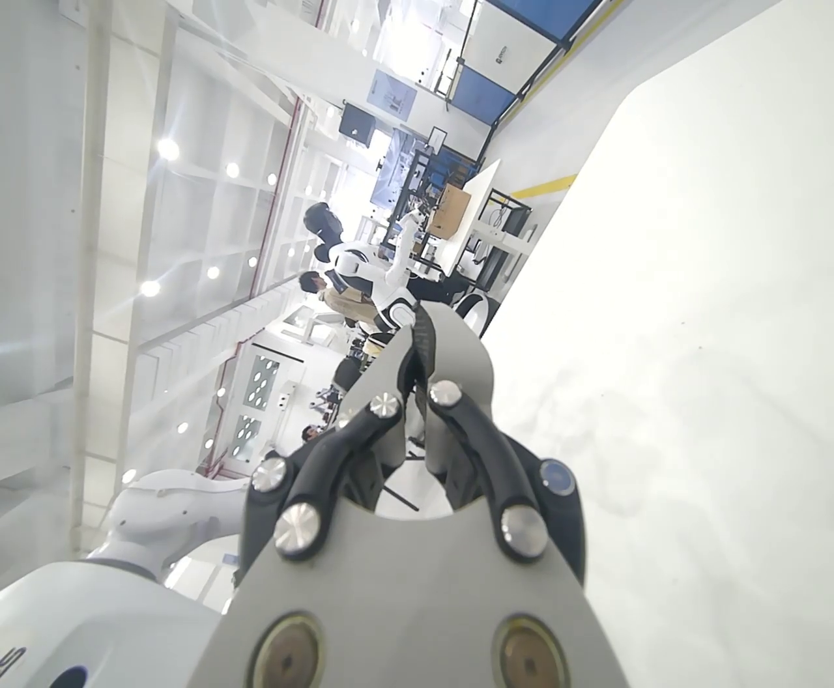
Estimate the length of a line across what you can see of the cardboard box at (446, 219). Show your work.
Actual size ≈ 28.6 cm
Opposite edges: (439, 237), (459, 189)
Size in pixels = √((459 − 439)² + (237 − 189)²) = 52 px
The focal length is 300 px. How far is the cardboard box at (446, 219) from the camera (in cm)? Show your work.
Distance = focal length × actual size ÷ size in pixels = 300 × 28.6 ÷ 52 = 165.0 cm
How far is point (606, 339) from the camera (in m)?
0.320
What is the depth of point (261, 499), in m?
0.065
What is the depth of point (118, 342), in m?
3.539
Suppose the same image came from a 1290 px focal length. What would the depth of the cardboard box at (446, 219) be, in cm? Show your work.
Distance = focal length × actual size ÷ size in pixels = 1290 × 28.6 ÷ 52 = 709.5 cm
